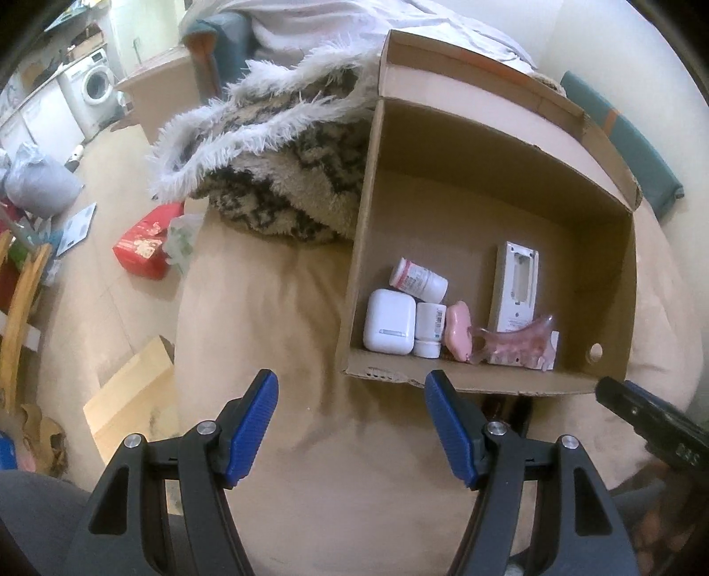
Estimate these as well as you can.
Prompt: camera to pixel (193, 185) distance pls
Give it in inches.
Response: 9.0

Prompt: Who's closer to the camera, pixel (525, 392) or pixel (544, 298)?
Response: pixel (525, 392)

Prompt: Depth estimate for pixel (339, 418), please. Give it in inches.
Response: 8.1

